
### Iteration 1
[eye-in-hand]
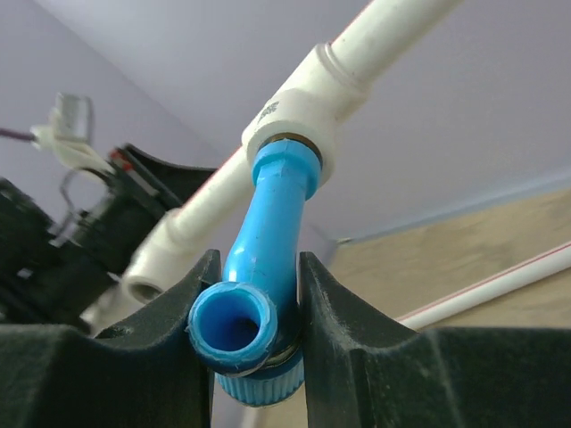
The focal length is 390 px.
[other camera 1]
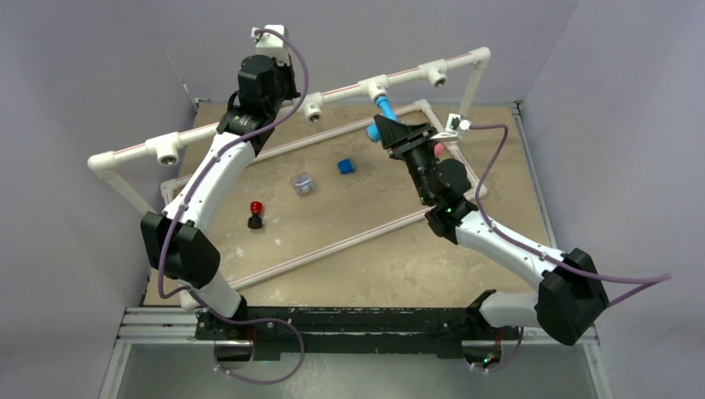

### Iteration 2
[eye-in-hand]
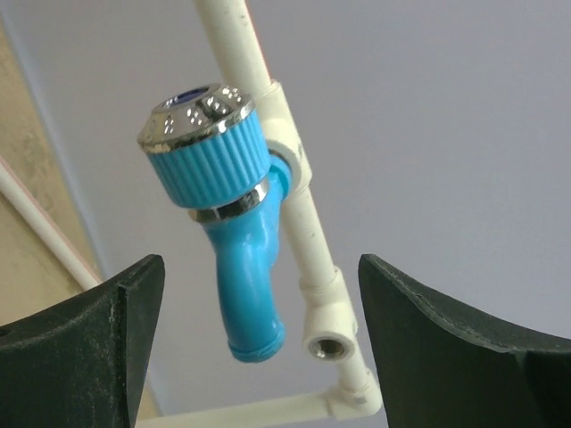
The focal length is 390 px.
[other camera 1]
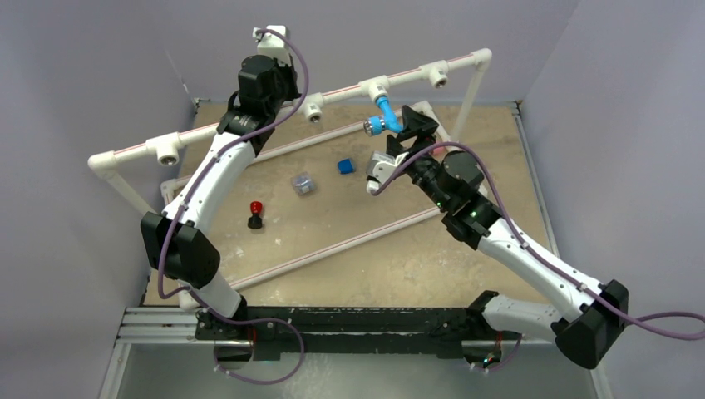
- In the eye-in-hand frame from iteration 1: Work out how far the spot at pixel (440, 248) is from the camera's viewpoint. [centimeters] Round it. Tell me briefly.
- Its depth is about 64cm.
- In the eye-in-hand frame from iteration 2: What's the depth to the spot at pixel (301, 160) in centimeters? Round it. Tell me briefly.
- Approximately 21cm.
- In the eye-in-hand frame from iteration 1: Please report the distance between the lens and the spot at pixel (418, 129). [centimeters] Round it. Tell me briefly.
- The camera is 60cm from the spot at pixel (418, 129).
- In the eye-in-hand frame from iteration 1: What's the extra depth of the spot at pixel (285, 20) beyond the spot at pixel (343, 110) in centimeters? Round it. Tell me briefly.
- About 38cm further away.
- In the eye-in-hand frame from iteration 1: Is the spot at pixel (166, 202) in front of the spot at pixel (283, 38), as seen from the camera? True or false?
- true
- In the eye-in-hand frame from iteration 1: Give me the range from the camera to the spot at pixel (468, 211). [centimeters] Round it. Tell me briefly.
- That's 65cm.
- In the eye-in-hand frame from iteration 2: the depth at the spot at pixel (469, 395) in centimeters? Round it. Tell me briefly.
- 7cm or so.
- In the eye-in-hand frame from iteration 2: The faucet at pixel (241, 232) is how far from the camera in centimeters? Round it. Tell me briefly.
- It's about 13cm away.
